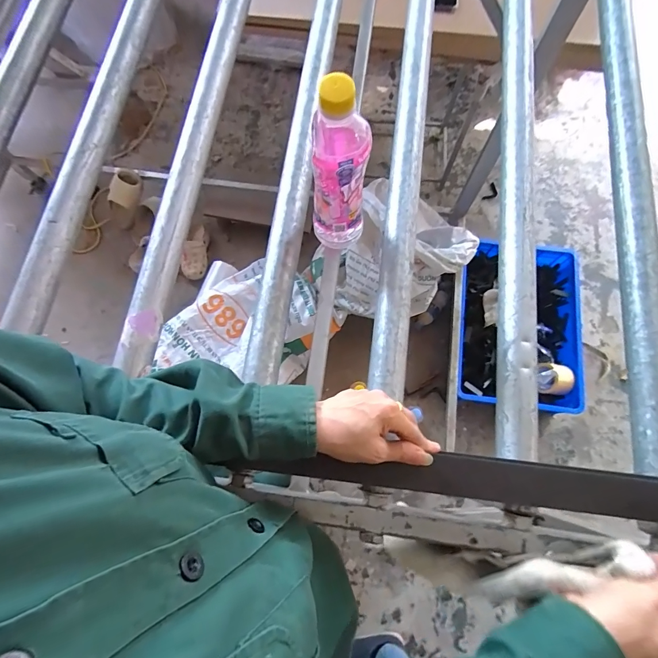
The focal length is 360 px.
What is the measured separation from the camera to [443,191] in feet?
5.425

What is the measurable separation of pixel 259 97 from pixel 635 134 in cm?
186.7

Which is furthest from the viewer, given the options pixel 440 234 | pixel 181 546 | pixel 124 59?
pixel 440 234

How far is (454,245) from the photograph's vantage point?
3.729 ft

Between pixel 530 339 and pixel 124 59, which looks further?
pixel 124 59

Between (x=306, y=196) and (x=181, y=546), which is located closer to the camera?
(x=181, y=546)

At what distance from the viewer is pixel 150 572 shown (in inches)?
7.05

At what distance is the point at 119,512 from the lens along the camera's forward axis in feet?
0.594

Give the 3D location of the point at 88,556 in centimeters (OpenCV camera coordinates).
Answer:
(-10.8, 10.3, 16.0)

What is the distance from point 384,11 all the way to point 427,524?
3.996 feet

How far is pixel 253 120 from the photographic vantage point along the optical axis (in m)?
1.910

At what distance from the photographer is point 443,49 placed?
1.033 meters

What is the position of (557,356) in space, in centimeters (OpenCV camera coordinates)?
(83.2, 10.1, 131.4)

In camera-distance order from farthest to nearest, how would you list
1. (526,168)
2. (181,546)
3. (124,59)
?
(124,59) → (526,168) → (181,546)

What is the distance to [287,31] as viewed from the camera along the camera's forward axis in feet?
3.493

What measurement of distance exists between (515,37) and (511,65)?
0.196 ft

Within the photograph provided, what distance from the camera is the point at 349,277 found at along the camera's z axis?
1174 mm

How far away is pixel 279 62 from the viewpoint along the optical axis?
6.397 feet

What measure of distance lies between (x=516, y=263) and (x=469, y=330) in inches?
35.80

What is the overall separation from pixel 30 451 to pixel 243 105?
213.7cm

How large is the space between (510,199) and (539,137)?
5.443 feet

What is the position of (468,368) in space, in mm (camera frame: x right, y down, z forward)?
(494, 143, 1277)

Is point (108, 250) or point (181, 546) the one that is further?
point (108, 250)
